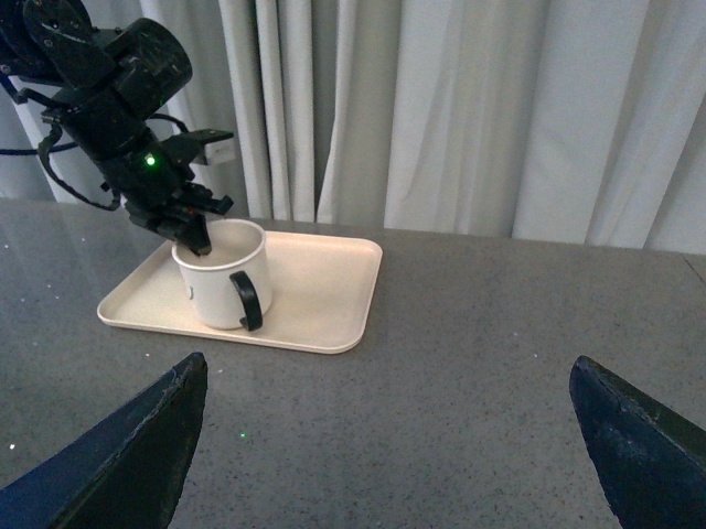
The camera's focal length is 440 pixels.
- Give me the difference in range between the point at column 230, row 82 and the point at column 440, row 333, the first being farther. Tell me briefly.
- 5.6 inches farther.
- The point at column 92, row 35 from the point at column 128, row 198, distance? Answer in a sentence.
- I'd say 5.1 inches.
- I want to know how far the point at column 128, row 198 is from the camera. Tell me briefly.
- Somewhere near 15.3 inches.
- How far off is the point at column 92, row 35 from whoever took this picture? Answer in a sentence.
- It's roughly 12.4 inches from the lens.
- The point at column 264, row 454 vs the point at column 515, row 104, which is nearer the lens? Answer in a sentence.
- Pretty sure it's the point at column 264, row 454.
- quick q: the point at column 394, row 325 under 10 inches from the cam? Yes or no?
- no
- How far are the point at column 230, row 82 and the point at column 264, row 454 from each other? Tell me briefly.
- Just about 19.8 inches.
